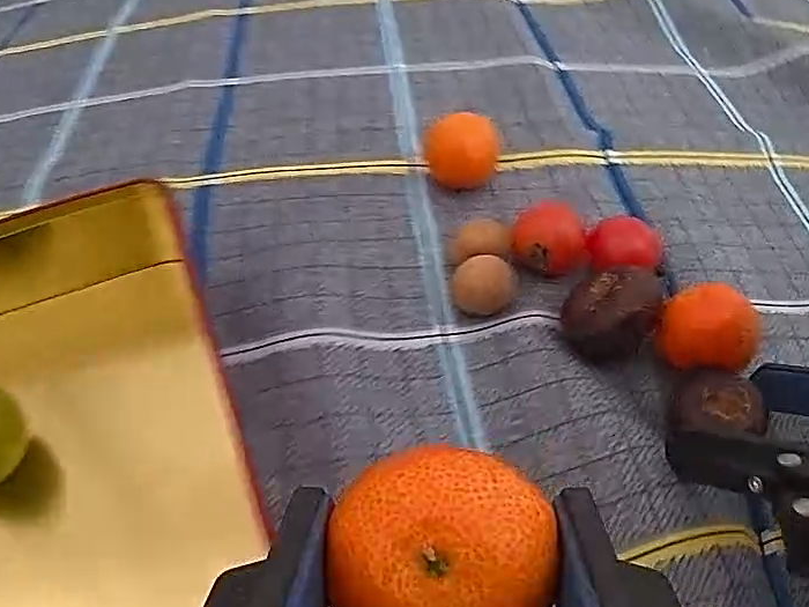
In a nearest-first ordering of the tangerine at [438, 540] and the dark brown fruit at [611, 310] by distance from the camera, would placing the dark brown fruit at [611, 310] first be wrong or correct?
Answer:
wrong
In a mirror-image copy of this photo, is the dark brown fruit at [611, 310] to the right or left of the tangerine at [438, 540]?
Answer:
left
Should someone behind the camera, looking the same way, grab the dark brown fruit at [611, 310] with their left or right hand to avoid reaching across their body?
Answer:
right
